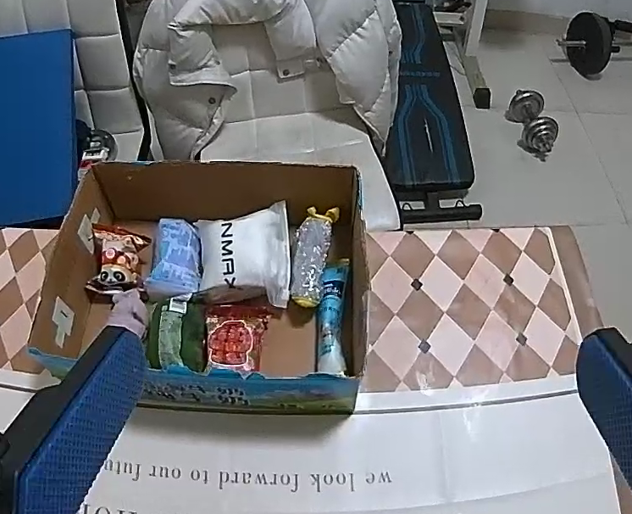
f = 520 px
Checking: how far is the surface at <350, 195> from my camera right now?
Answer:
61.7 centimetres
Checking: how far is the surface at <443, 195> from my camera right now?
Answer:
159.2 centimetres
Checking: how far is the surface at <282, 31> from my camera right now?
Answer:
103.9 centimetres
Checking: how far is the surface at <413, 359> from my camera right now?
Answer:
57.6 centimetres
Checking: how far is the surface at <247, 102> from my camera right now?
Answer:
116.9 centimetres
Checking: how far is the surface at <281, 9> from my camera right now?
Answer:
99.8 centimetres
